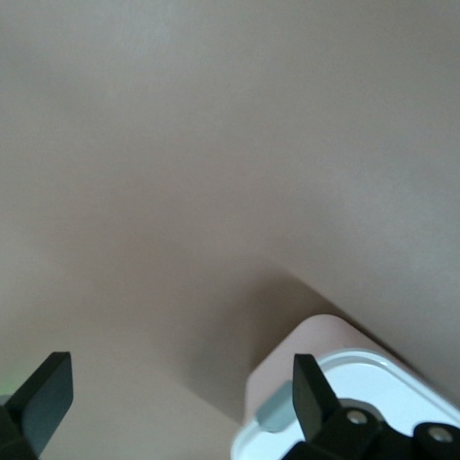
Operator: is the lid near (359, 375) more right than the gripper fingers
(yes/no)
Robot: yes
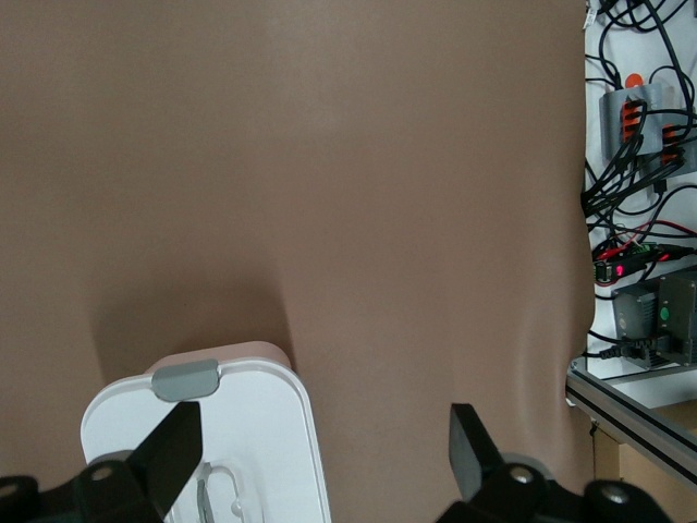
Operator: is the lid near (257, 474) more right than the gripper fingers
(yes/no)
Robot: no
